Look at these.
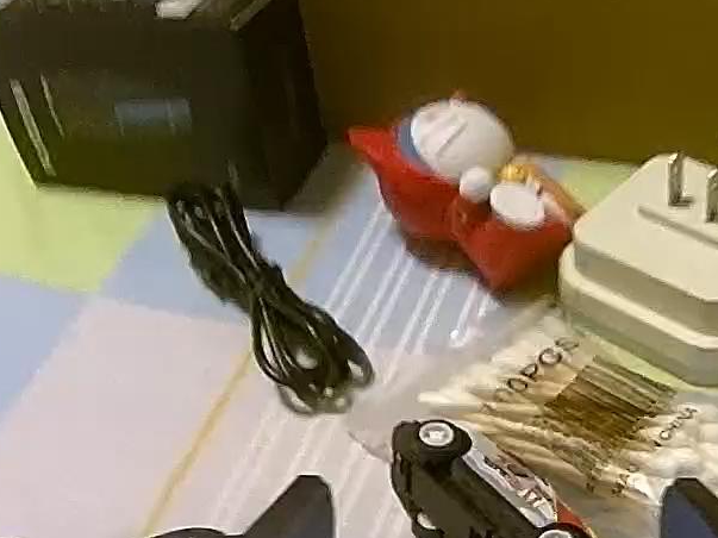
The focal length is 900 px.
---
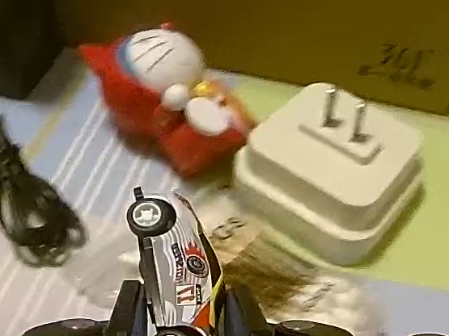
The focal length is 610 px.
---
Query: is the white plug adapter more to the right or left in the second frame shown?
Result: right
